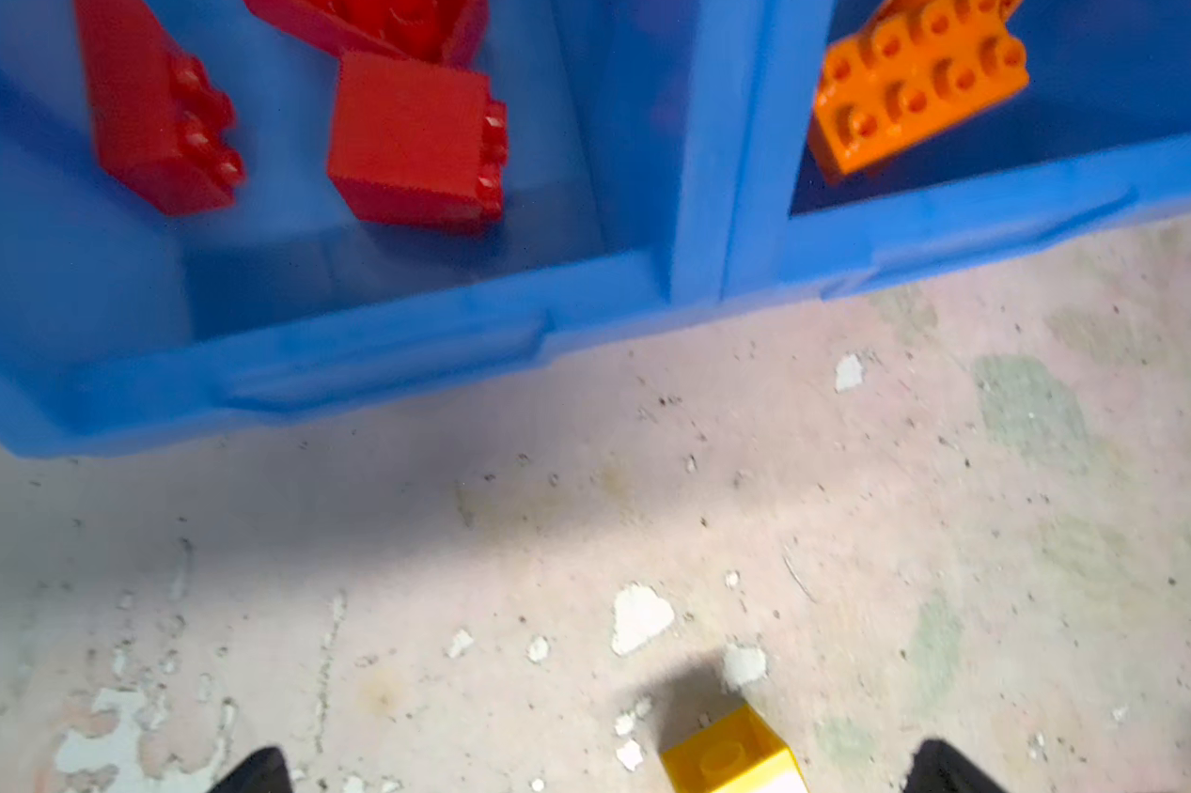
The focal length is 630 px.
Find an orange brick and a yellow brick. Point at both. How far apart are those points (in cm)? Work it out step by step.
Orange brick: at (935, 62), depth ≈ 17.5 cm
Yellow brick: at (735, 774), depth ≈ 16.3 cm
Offset in the image plane ≈ 18.7 cm
Depth offset = 17.5 − 16.3 = 1.2 cm
Total distance = √(offset in the image plane² + depth offset²) = √(18.7² + 1.2²) = 18.7 cm
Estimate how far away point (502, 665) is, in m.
0.19
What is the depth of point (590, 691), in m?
0.19
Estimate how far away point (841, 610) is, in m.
0.20
